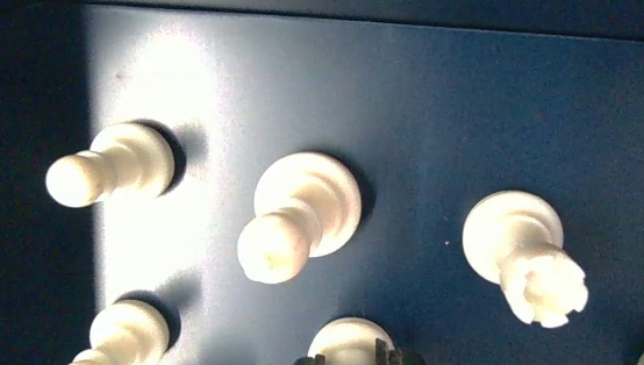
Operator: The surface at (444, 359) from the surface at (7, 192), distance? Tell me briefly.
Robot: 9.6cm
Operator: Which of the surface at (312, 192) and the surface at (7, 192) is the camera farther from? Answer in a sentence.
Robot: The surface at (7, 192) is further away.
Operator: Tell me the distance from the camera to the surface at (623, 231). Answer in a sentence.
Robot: I'd estimate 8.9cm.
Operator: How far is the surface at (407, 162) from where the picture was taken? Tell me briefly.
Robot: 9.3cm.
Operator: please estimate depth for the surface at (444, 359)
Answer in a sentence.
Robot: It's about 9.9cm away.
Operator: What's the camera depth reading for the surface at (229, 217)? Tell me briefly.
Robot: About 10.0cm.
